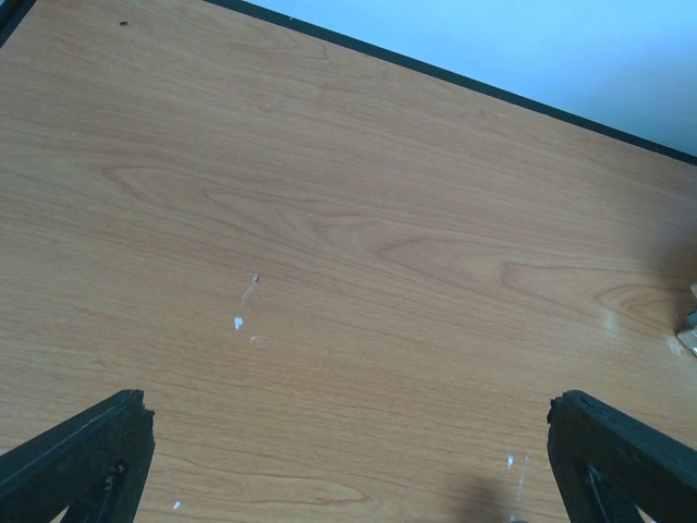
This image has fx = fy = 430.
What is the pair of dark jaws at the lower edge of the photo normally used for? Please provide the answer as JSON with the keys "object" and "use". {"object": "gripper jaws", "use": "grasping and holding objects"}
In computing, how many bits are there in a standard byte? Eight bits
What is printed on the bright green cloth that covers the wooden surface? No green cloth covers it; the surface is bare.
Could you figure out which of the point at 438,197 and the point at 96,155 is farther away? The point at 438,197.
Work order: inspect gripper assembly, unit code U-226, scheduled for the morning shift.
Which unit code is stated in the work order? U-226
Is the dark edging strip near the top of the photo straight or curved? Straight
